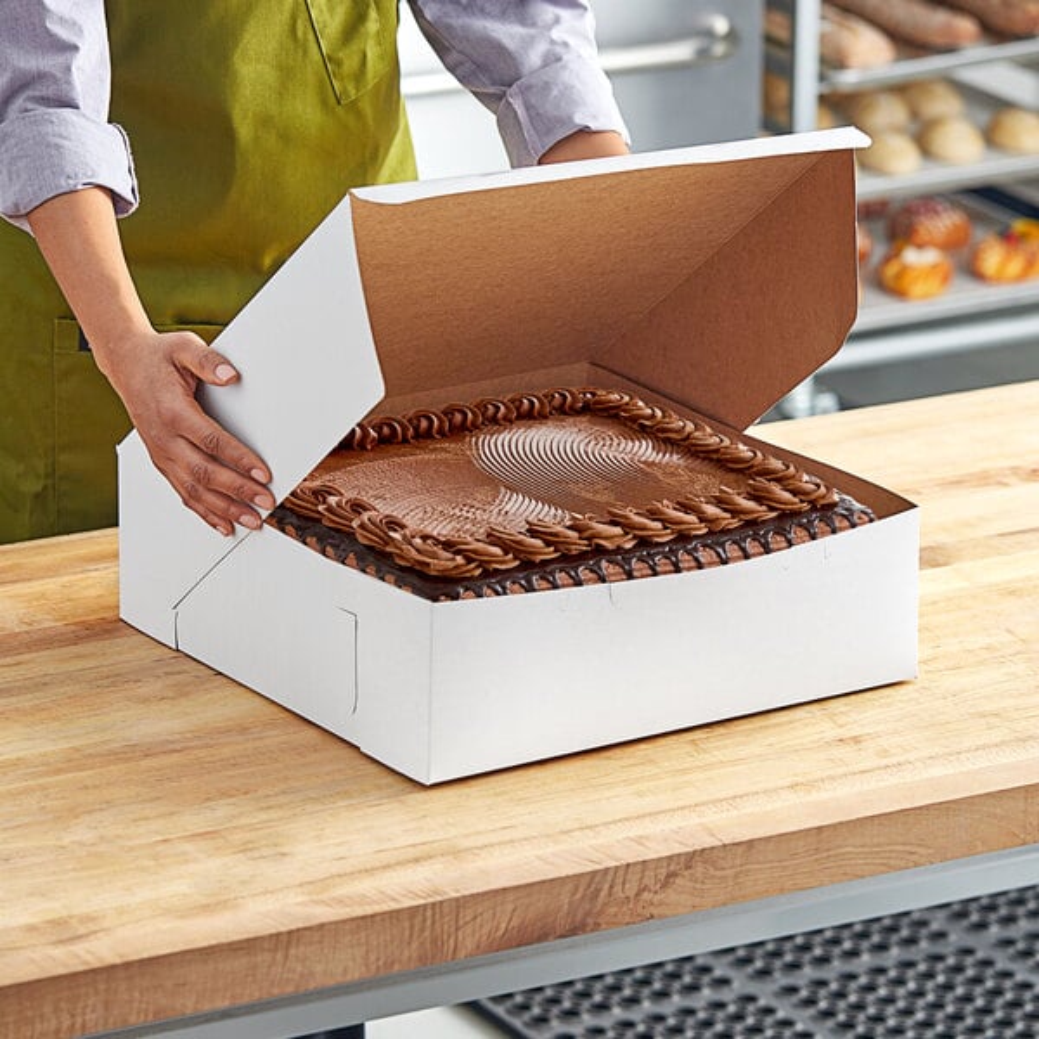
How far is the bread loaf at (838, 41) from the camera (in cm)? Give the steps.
Edge pixels: (767, 9), (892, 63)
Actual span ≈ 22.6 cm
Apparent span = √((892 - 767)² + (63 - 9)²) = 136 px
Focal length ≈ 3340 px
Depth = focal length · actual span / apparent span = 3340 · 22.6 / 136 = 555.0 cm
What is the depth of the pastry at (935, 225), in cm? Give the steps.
Edge pixels: (889, 219), (972, 231)
Actual span ≈ 15.1 cm
Apparent span = √((972 - 889)² + (231 - 219)²) = 84 px
Depth = focal length · actual span / apparent span = 3340 · 15.1 / 84 = 600.4 cm
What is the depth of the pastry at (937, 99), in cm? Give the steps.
Edge pixels: (904, 100), (963, 100)
Actual span ≈ 10.5 cm
Apparent span = 963 - 904 = 59 px
Depth = focal length · actual span / apparent span = 3340 · 10.5 / 59 = 594.4 cm
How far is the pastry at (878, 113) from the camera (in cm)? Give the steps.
Edge pixels: (845, 114), (911, 114)
Actual span ≈ 11.6 cm
Apparent span = 911 - 845 = 66 px
Depth = focal length · actual span / apparent span = 3340 · 11.6 / 66 = 587.0 cm
